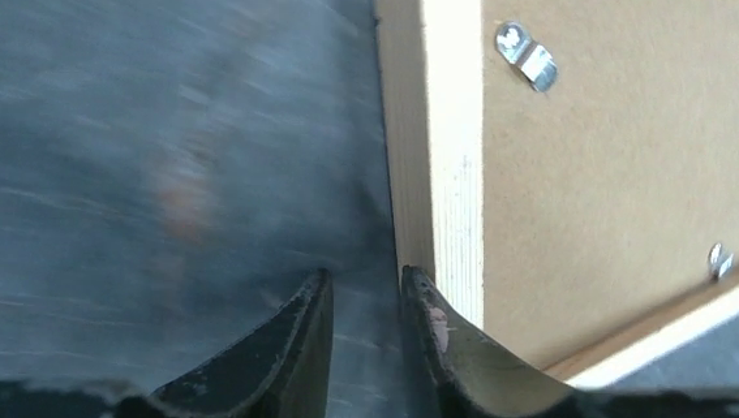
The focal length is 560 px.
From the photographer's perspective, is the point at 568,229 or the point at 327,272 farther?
the point at 568,229

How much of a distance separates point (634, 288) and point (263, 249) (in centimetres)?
14.6

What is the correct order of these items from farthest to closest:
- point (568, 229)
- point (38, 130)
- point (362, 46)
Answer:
point (568, 229) > point (362, 46) > point (38, 130)

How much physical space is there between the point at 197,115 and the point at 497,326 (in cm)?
11.6

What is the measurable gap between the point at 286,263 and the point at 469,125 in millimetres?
57

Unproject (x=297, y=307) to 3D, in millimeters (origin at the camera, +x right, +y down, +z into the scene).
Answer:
(-14, 20, 112)

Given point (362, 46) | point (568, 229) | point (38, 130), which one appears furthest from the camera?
point (568, 229)

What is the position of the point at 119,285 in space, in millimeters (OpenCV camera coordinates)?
(-56, 17, 126)

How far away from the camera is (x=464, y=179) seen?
0.469ft

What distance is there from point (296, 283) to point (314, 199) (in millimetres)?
24

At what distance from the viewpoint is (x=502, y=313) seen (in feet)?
0.593

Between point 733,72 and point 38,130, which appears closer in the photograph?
point 38,130

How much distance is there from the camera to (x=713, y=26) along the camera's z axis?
17.5 centimetres

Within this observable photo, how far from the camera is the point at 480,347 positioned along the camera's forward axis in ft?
0.298

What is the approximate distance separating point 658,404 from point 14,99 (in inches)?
4.40

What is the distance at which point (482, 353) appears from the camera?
88 mm

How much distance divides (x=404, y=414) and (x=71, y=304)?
11.3 centimetres

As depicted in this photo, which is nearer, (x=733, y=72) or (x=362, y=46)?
(x=362, y=46)

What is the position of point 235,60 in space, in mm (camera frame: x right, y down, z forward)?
(-28, -31, 117)

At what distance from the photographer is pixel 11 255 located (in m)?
0.113

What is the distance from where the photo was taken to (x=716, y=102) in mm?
191

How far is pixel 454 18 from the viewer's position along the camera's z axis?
0.122 meters

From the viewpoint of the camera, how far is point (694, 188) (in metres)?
0.203
